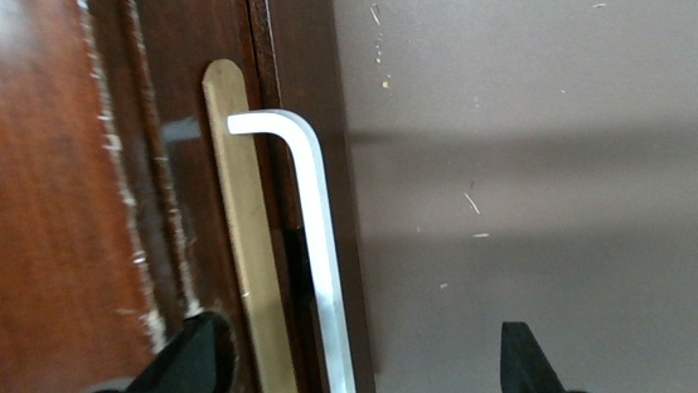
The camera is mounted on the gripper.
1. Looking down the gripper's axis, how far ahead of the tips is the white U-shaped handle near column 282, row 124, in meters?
0.019 m
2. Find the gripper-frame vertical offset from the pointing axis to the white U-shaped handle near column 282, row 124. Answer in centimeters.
up by 7.0 cm
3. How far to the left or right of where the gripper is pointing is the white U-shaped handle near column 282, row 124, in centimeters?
left by 2.8 cm
